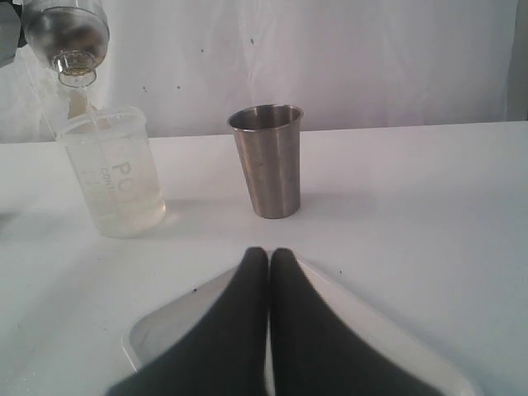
The real-world width of the frosted cup @ (x=105, y=142) is close to 8.7 centimeters.
The actual length of the frosted cup @ (x=105, y=142) is close to 15.9 centimeters.
